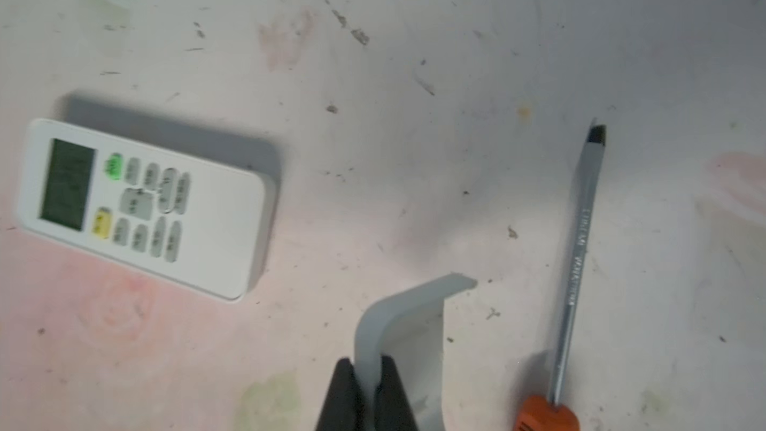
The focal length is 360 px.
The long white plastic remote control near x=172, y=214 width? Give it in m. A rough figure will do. 0.05 m
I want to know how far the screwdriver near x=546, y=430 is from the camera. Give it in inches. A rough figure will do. 5 in
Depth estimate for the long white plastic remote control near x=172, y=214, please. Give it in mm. 162 mm
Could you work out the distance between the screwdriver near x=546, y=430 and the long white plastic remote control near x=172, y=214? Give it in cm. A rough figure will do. 17 cm
